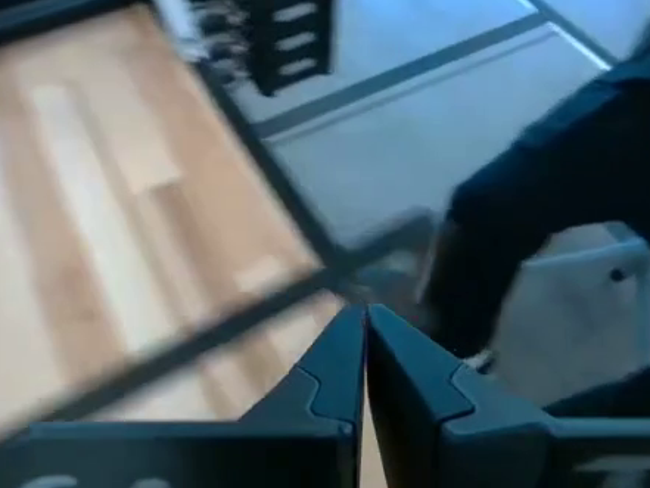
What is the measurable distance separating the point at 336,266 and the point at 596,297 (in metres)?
1.055

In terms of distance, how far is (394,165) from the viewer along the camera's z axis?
1.264 m

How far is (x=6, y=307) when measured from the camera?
31.6 cm

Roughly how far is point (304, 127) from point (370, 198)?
11.24 inches

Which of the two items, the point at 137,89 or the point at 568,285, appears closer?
the point at 137,89

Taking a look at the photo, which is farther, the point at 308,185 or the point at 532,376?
the point at 308,185

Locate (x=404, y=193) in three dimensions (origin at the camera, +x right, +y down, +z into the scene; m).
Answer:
(0.202, -0.128, 1.225)

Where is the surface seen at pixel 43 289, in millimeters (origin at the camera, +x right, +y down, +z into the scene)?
(-193, 31, 323)

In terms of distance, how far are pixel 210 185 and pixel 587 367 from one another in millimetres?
1035

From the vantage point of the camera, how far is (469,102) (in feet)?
4.523

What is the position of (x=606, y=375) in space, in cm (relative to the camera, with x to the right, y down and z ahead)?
(63.0, 29.4, 107.1)

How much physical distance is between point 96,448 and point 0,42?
52.9 centimetres

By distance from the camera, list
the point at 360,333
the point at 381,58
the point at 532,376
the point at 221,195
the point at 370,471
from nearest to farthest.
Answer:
1. the point at 360,333
2. the point at 370,471
3. the point at 221,195
4. the point at 532,376
5. the point at 381,58

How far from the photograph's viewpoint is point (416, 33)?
1.516 metres

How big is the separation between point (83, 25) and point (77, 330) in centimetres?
31.1

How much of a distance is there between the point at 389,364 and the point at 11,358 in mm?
309

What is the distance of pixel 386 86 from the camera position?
139.9 centimetres

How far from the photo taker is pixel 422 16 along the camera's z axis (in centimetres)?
155.7

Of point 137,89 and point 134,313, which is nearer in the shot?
point 134,313

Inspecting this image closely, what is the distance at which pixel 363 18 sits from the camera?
5.070 feet

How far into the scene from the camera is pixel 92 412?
0.935ft

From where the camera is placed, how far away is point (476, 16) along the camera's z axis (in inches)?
61.53

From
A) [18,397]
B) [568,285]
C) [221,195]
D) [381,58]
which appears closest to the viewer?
[18,397]
